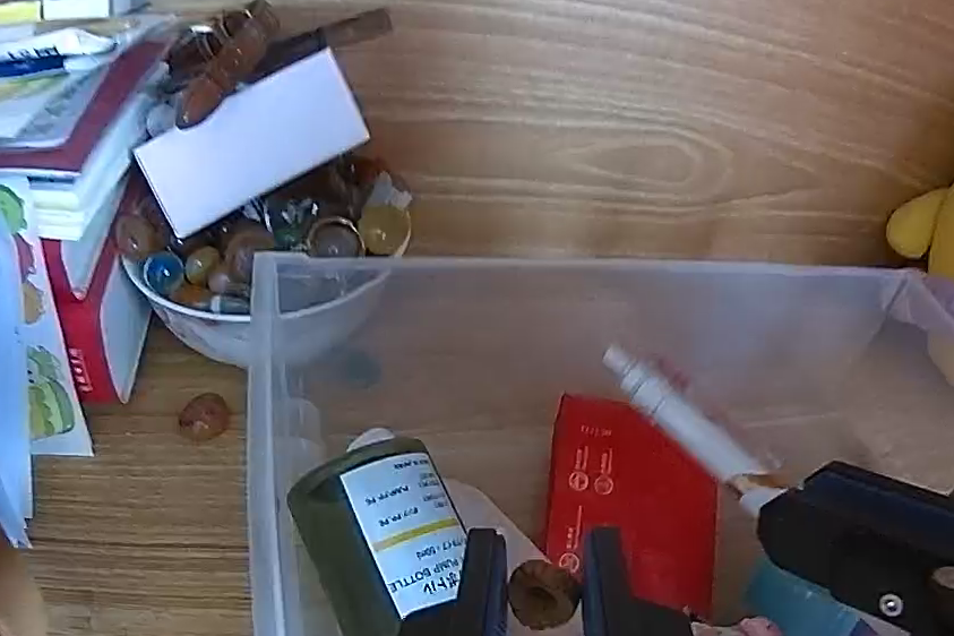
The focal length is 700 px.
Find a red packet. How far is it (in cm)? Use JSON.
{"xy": [619, 473], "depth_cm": 22.2}
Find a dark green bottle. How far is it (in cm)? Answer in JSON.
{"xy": [375, 514], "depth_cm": 16.0}
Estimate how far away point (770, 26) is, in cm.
28.3
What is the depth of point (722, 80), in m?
0.299
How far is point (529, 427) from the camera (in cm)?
25.9
